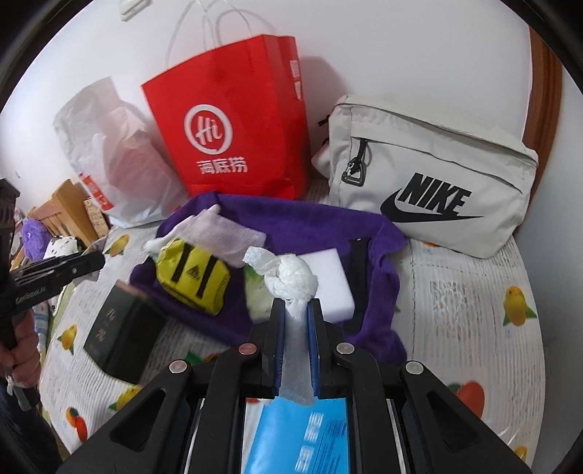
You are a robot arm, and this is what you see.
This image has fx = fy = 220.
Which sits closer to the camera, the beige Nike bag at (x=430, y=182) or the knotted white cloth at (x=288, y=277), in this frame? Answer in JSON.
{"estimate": "knotted white cloth"}
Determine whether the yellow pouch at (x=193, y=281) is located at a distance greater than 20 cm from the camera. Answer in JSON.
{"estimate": true}
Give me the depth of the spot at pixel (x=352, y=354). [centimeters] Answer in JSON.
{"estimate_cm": 7.1}
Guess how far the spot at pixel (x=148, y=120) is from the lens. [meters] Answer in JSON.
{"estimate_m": 0.380}
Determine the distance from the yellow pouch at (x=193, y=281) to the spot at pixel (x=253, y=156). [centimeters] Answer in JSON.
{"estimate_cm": 19.1}
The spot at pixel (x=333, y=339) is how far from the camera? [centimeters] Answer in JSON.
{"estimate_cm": 8.3}
